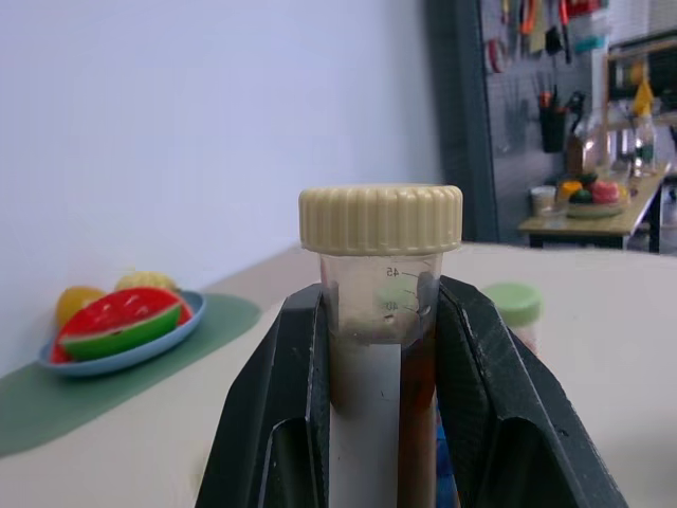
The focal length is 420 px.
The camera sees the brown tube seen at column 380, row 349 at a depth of 82 millimetres.
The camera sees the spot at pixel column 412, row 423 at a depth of 84 millimetres.
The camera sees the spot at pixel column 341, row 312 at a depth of 83 millimetres.
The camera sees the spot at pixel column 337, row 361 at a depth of 86 millimetres.
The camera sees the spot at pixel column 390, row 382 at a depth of 82 millimetres.
